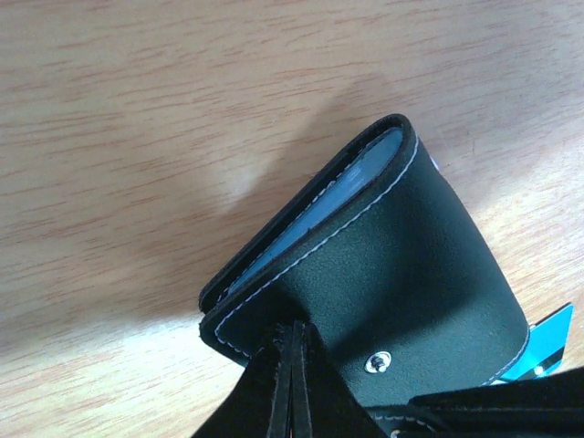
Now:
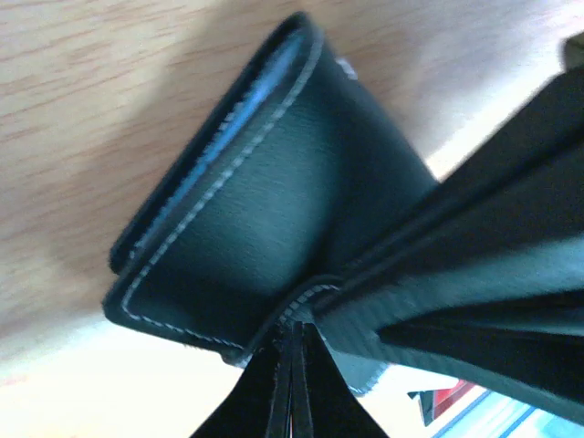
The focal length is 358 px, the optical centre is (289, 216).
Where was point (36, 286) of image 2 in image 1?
[126, 325]
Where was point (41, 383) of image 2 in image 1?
[111, 409]
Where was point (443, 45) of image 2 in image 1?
[500, 138]
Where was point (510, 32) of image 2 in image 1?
[564, 128]
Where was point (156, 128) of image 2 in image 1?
[246, 201]
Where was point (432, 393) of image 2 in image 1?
out of view
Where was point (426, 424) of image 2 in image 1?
out of view
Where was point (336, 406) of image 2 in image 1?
on the gripper
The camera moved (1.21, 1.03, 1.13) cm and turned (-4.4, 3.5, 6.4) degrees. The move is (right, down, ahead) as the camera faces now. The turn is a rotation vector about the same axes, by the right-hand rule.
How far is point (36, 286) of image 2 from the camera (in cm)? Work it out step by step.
In image 1: (126, 325)
Lens distortion: small
Without the rotation = (126, 325) rotated by (4.4, -3.5, -6.4) degrees = (115, 317)
Shift in x = 115 - 36 = 79 px
Pixels from centre = 115 - 289 = -174 px
Depth = (focal length * move right - pixels from centre * move ahead) / shift = (358 * 1.21 - (-174) * 1.13) / 79 = (433.18 - (-196.62)) / 79 = 629.8 / 79 = 8.0 cm
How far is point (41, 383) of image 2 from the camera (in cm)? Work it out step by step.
In image 1: (111, 409)
Lens distortion: small
Without the rotation = (111, 409) rotated by (4.4, -3.5, -6.4) degrees = (112, 399)
Shift in x = 112 - 41 = 71 px
Pixels from centre = 112 - 289 = -177 px
Depth = (focal length * move right - pixels from centre * move ahead) / shift = (358 * 1.21 - (-177) * 1.13) / 71 = (433.18 - (-200.01)) / 71 = 633.19 / 71 = 8.9 cm
